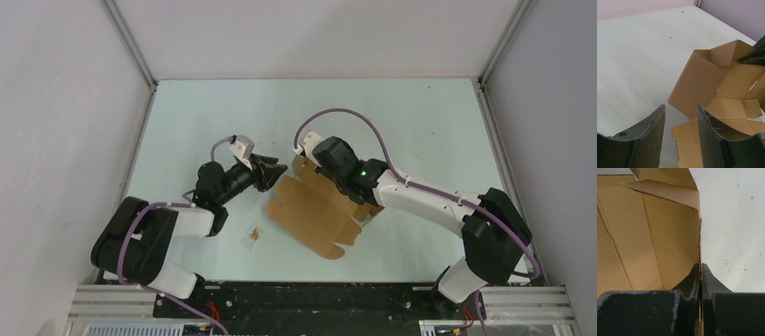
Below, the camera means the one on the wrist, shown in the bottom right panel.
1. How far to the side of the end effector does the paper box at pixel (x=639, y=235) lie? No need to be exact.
left by 9 centimeters
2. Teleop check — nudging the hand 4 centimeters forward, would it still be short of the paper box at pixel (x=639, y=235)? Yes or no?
yes
